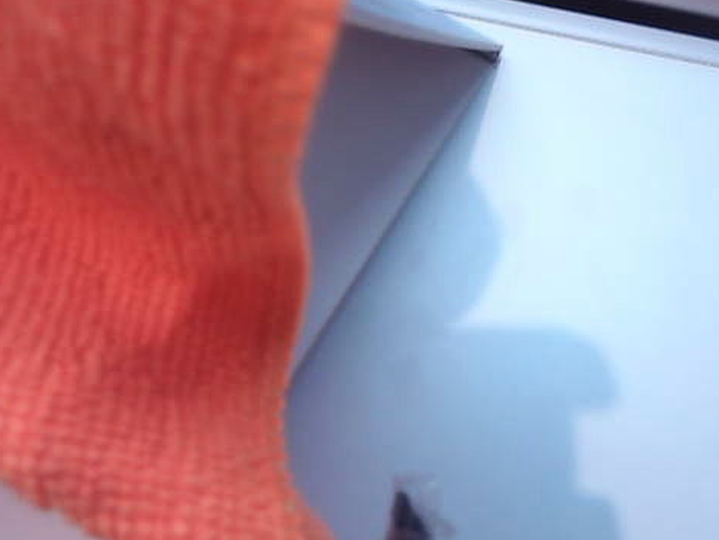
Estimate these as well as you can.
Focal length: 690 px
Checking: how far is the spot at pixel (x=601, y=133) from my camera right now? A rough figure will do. Approx. 29 cm
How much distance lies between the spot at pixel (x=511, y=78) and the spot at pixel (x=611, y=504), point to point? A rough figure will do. Approx. 17 cm
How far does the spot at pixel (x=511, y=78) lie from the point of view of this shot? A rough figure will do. Approx. 29 cm
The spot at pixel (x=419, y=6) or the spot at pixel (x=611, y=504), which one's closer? The spot at pixel (x=611, y=504)
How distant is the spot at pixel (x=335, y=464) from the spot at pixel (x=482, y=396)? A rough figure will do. Approx. 6 cm
